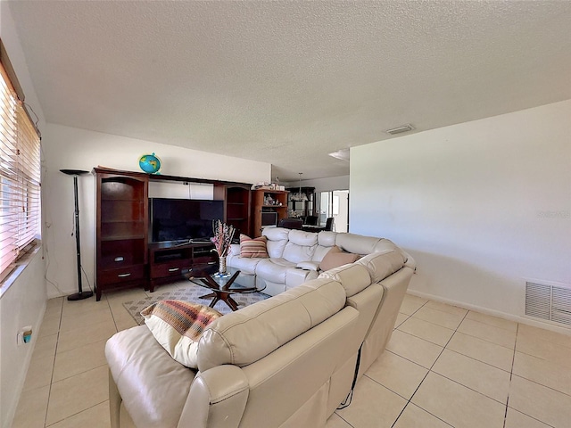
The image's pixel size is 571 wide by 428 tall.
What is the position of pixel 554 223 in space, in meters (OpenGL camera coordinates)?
(2.91, -0.10, -2.52)

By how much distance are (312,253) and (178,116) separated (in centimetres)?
259

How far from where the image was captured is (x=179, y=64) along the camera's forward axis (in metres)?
1.82

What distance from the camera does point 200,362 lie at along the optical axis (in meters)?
0.79

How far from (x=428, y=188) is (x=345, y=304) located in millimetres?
2859

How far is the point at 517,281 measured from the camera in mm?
2715

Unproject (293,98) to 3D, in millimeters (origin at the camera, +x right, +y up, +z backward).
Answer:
(86, 1178, -2375)

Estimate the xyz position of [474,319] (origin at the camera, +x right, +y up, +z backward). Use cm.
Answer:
(223, -125, -275)

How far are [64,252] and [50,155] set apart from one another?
1.35m

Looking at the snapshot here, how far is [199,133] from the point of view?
348cm

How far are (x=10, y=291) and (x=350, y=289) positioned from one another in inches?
80.6

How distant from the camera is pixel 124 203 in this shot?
3.65 m

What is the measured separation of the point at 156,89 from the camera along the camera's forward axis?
7.25ft

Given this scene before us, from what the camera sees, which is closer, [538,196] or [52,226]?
[538,196]

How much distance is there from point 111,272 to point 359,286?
3.38 meters

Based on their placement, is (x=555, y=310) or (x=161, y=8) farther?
(x=555, y=310)

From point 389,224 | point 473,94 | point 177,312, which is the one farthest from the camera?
point 389,224

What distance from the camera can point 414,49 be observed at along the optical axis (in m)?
1.65

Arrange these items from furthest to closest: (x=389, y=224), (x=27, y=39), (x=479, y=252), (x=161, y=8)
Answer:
(x=389, y=224) > (x=479, y=252) > (x=27, y=39) > (x=161, y=8)

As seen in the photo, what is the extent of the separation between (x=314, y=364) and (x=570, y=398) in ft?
6.78

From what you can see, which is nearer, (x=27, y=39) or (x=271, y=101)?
(x=27, y=39)

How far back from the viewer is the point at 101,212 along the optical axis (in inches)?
131

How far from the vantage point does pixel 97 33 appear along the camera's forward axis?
151cm
